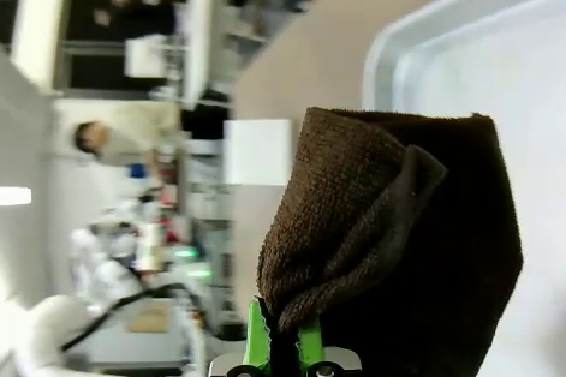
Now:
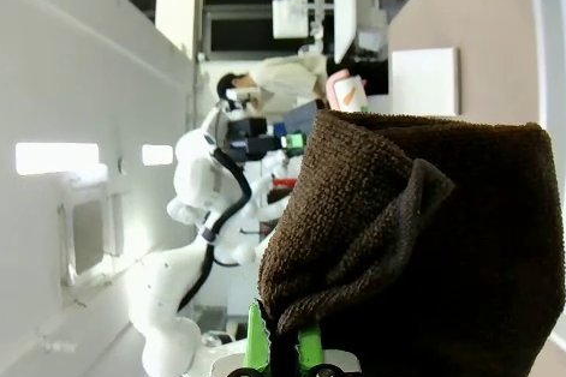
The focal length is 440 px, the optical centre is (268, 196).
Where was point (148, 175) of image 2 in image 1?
[1, 219]
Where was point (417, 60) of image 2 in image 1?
[253, 130]
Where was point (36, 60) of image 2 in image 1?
out of view
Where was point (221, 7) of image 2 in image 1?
[79, 43]
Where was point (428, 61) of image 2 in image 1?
[262, 131]
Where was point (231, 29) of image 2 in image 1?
[87, 65]
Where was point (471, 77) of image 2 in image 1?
hidden
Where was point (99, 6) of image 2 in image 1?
out of view
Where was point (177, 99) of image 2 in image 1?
[31, 137]
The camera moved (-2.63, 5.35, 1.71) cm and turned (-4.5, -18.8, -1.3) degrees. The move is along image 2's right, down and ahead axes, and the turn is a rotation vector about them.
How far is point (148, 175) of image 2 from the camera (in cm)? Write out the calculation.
In image 1: (1, 219)
Lens distortion: too large to triangulate
Estimated depth ≈ 444.1 cm
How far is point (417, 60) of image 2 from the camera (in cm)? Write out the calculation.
In image 1: (253, 130)
Lens distortion: too large to triangulate
Estimated depth ≈ 66.8 cm
